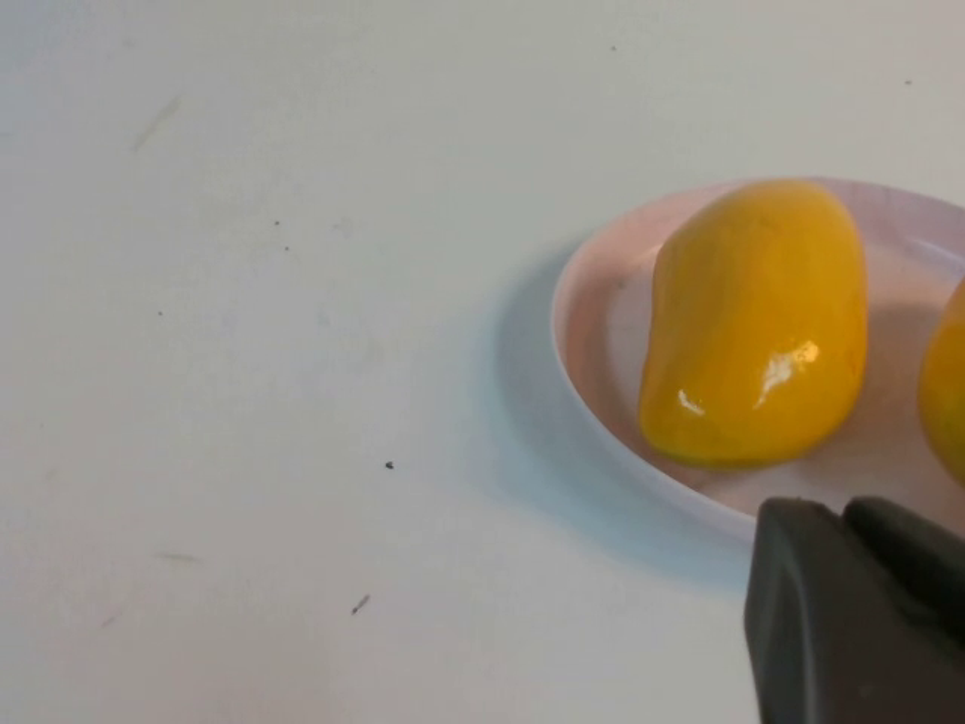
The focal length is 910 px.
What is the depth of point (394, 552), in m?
0.260
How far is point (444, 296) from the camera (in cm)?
34.8
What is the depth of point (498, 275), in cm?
35.7
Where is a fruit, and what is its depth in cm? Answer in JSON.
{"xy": [759, 325], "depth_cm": 24.8}
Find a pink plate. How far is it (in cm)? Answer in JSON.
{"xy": [879, 456], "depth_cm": 28.2}
